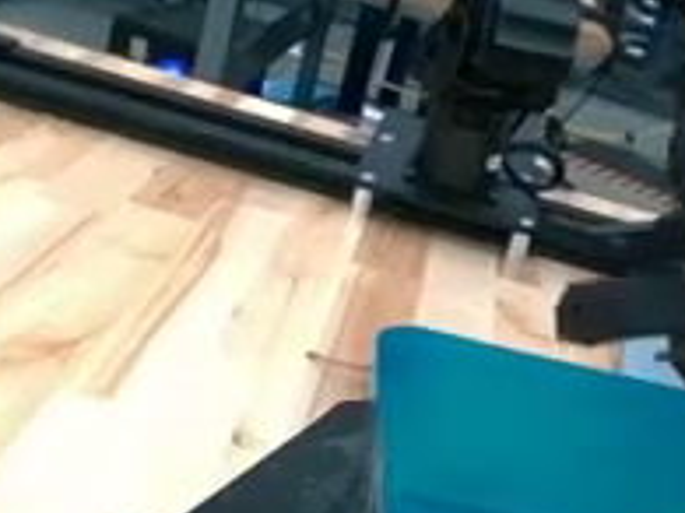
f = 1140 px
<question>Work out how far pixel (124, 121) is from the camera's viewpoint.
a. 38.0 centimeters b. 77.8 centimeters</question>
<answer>b</answer>
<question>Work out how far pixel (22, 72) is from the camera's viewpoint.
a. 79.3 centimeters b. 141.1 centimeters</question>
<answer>a</answer>
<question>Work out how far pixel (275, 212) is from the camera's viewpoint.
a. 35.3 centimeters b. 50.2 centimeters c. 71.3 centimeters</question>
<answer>c</answer>
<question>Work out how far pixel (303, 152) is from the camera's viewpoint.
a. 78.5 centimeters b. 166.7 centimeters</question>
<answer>a</answer>
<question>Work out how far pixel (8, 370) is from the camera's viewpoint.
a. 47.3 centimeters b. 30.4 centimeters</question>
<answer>a</answer>
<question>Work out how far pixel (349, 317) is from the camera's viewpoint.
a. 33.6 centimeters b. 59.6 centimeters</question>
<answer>b</answer>
